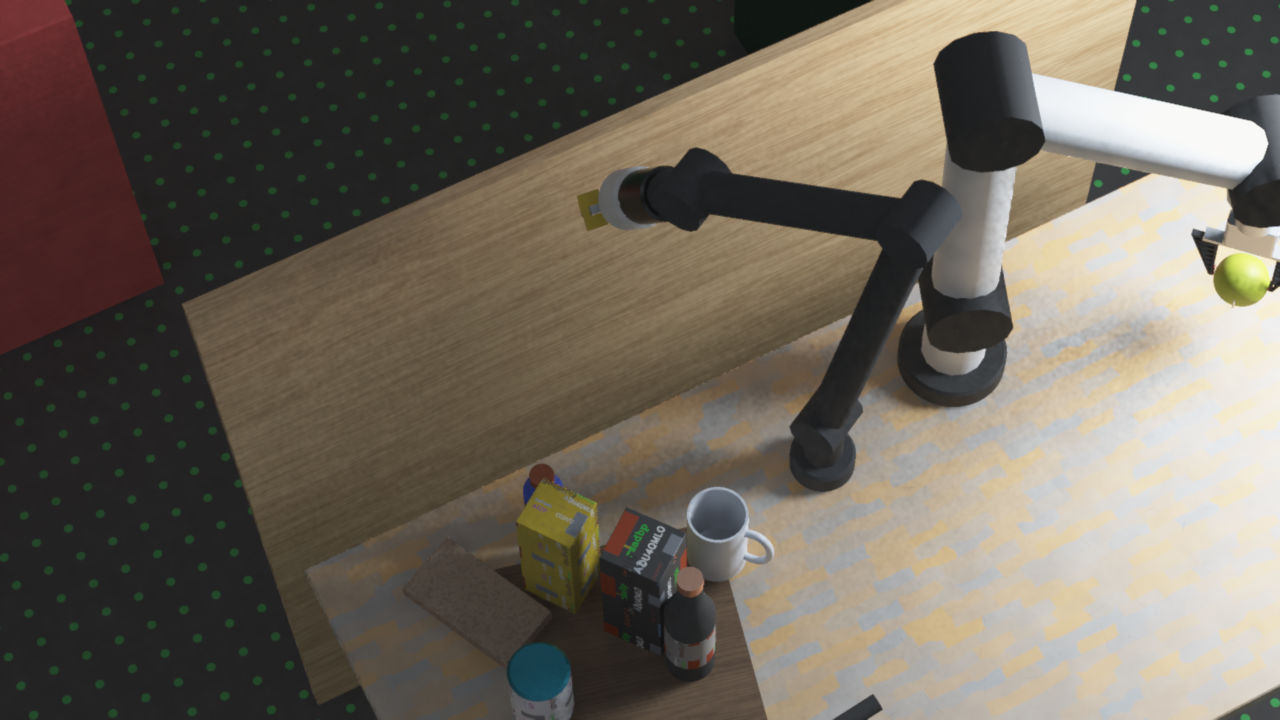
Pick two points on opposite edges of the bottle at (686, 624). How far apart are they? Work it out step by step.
Real span ≈ 5.9 cm
Edges: (664, 624), (715, 624)
Span in the image = 715 - 664 = 51 px
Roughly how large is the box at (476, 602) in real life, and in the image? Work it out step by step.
Real span ≈ 16.6 cm
Edges: (424, 564), (530, 642)
Span in the image = √((530 - 424)² + (642 - 564)²) = 132 px
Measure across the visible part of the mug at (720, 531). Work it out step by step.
Real span ≈ 11.1 cm
Edges: (703, 490), (738, 572)
Span in the image = √((738 - 703)² + (572 - 490)²) = 89 px
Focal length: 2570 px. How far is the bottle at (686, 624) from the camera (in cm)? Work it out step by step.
Depth = focal length × real span / span in the image = 2570 × 5.9 / 51 = 297.3 cm
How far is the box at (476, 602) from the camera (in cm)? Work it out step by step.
Depth = focal length × real span / span in the image = 2570 × 16.6 / 132 = 323.2 cm
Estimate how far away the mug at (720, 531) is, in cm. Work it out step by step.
Depth = focal length × real span / span in the image = 2570 × 11.1 / 89 = 320.5 cm
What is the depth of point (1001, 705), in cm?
305.2
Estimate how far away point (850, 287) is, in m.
3.76
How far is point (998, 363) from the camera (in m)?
3.24
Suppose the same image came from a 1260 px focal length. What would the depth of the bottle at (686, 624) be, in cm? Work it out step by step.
Depth = focal length × real span / span in the image = 1260 × 5.9 / 51 = 145.8 cm
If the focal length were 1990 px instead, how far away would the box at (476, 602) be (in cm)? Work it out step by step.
Depth = focal length × real span / span in the image = 1990 × 16.6 / 132 = 250.3 cm
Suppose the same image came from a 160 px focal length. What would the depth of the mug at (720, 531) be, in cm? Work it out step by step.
Depth = focal length × real span / span in the image = 160 × 11.1 / 89 = 20.0 cm
